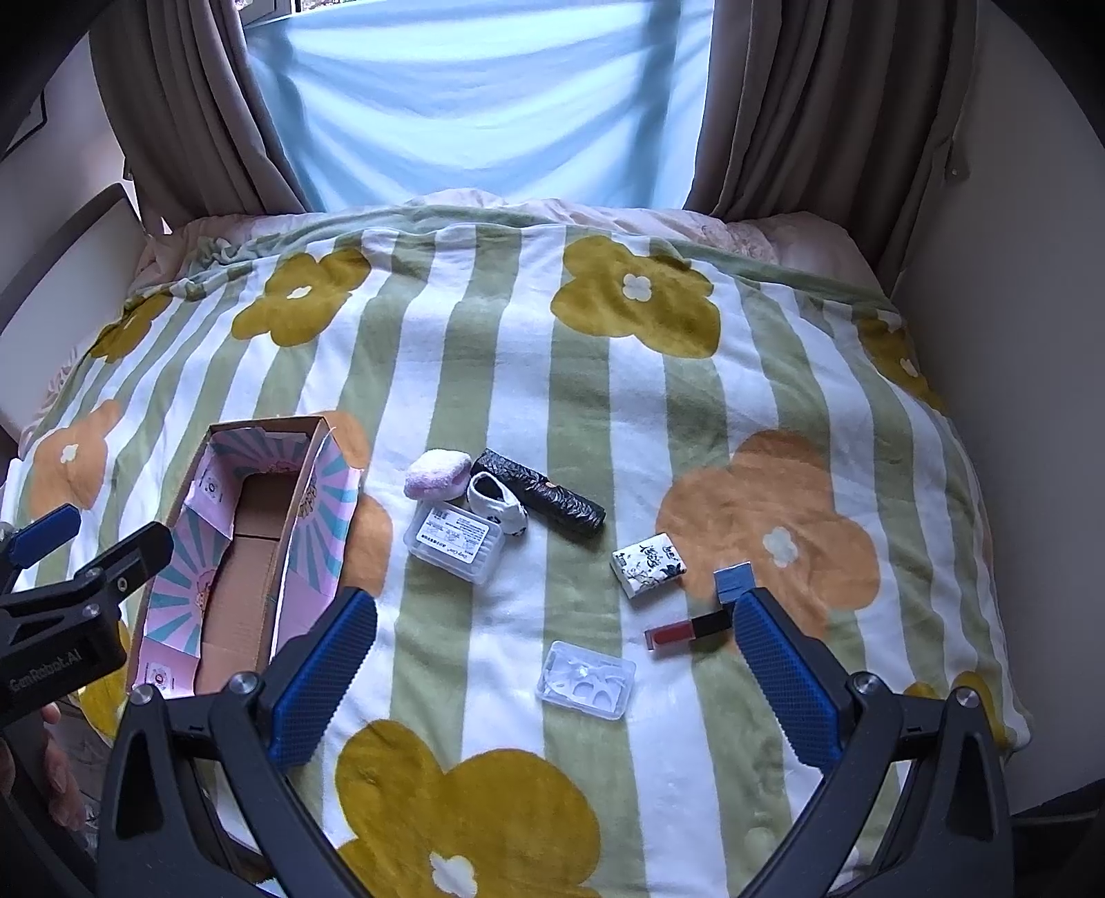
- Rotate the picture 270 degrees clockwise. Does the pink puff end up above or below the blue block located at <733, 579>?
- Below
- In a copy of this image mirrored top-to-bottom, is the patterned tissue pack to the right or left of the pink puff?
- Right
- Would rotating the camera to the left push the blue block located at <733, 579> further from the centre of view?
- Yes
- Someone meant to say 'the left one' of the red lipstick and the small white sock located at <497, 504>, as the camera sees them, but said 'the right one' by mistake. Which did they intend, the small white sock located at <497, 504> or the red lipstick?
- The small white sock
